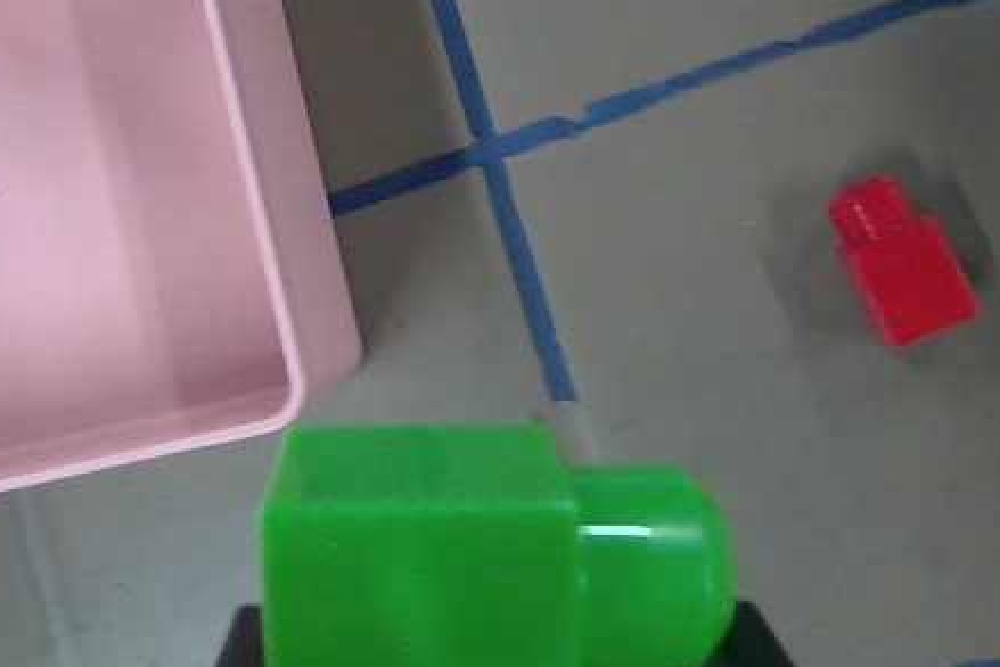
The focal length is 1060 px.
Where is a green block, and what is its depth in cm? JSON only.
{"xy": [452, 579], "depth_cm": 12.3}
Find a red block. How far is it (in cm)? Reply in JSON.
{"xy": [898, 260], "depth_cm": 36.2}
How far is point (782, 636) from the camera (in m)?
0.400
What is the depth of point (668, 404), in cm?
41.0
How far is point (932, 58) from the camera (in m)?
0.388
